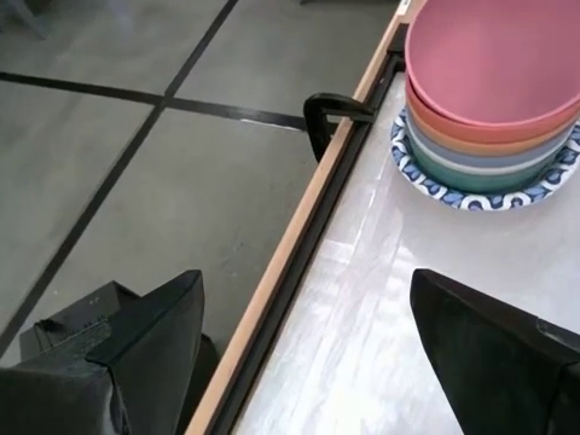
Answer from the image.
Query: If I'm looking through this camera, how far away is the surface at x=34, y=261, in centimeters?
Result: Approx. 145.7 centimeters.
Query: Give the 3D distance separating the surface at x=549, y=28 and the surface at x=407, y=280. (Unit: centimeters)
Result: Approx. 25.4 centimeters.
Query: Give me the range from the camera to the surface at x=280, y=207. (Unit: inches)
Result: Approx. 51.7 inches.
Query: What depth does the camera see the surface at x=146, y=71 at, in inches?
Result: Approx. 73.0 inches.
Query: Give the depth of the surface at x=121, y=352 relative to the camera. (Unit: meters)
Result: Approx. 0.061 meters.
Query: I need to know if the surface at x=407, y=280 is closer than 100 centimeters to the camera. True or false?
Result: True.
